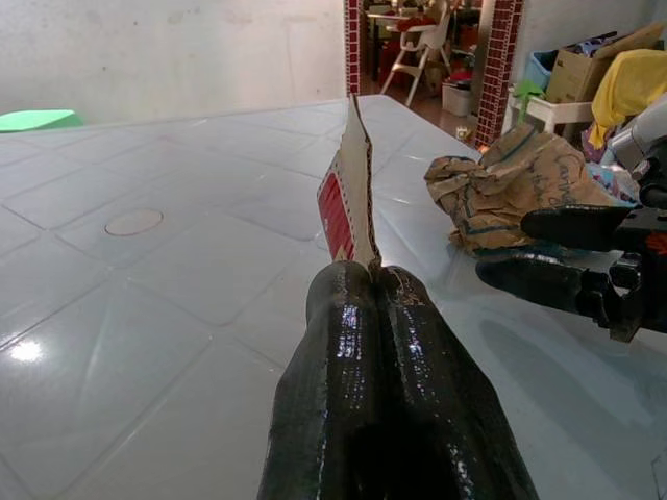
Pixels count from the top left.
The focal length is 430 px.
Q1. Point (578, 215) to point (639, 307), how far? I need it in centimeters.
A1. approx. 7.5 centimeters

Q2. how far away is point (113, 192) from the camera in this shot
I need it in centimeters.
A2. approx. 42.8 centimeters

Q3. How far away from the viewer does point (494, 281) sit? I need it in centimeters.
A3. approx. 24.0 centimeters

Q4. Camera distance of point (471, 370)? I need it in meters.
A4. approx. 0.067 meters

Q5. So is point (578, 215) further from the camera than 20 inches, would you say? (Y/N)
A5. N

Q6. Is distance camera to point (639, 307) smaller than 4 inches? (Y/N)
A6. N

